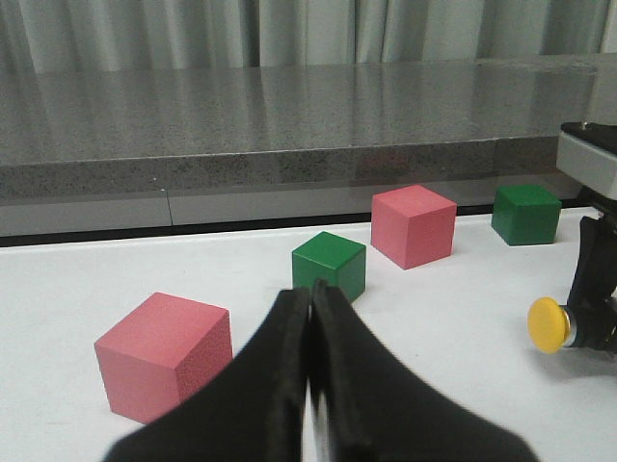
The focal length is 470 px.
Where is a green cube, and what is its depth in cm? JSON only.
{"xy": [335, 259], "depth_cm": 39.9}
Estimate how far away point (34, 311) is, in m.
0.42
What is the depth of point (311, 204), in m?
0.55
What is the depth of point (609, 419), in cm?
30.6
